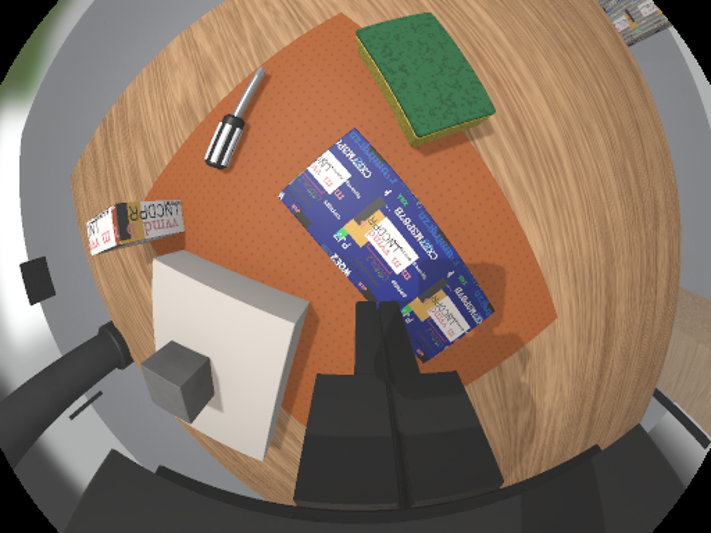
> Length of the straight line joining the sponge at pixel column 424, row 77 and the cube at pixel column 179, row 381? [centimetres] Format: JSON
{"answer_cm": 31.7}
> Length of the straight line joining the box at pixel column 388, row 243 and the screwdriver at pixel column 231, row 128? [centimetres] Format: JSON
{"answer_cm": 17.4}
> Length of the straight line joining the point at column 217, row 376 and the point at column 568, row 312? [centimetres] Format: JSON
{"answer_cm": 40.3}
